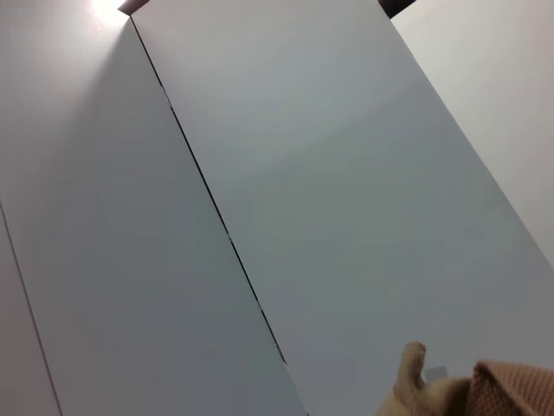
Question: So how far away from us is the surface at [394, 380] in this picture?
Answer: around 776 mm

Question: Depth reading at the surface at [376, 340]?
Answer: around 801 mm

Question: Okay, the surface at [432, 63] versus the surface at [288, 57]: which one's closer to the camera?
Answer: the surface at [288, 57]

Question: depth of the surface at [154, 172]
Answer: around 865 mm

